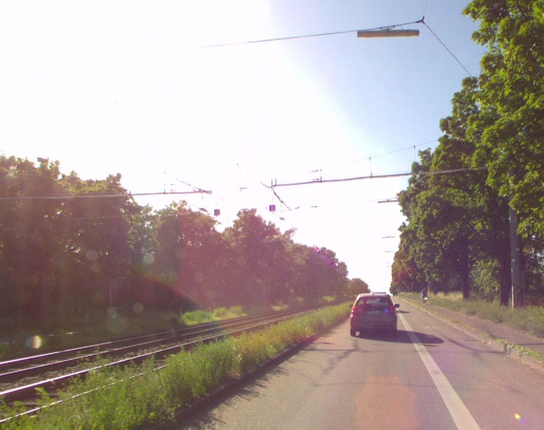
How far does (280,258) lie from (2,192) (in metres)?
39.7

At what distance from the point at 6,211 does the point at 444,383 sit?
95.1ft

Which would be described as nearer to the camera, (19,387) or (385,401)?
(385,401)

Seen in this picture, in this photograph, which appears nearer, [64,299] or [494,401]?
[494,401]

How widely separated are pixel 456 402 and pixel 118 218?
36.3m

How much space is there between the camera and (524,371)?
8.00 metres

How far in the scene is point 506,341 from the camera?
1167cm

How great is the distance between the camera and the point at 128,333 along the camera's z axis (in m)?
19.8

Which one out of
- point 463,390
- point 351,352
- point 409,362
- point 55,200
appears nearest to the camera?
point 463,390

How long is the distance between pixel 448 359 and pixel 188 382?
20.4 feet

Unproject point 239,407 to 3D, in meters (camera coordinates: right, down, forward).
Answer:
(-0.42, 2.56, 6.31)

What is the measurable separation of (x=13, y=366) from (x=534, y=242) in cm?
3165

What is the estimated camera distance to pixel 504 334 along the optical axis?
44.8 feet

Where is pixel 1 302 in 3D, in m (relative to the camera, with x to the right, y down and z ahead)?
(-17.47, 5.98, 34.87)

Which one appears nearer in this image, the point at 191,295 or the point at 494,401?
the point at 494,401

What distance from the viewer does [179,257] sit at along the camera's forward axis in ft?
182

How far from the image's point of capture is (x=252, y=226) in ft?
226

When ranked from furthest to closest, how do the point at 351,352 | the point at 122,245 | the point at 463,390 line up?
1. the point at 122,245
2. the point at 351,352
3. the point at 463,390

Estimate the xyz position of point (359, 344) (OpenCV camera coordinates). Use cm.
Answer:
(263, 377, 1351)

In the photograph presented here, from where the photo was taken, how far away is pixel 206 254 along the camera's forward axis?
5628cm

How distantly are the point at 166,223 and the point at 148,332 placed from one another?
3386cm

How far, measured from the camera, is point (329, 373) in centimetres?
863

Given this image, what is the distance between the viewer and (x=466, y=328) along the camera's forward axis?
1705 centimetres
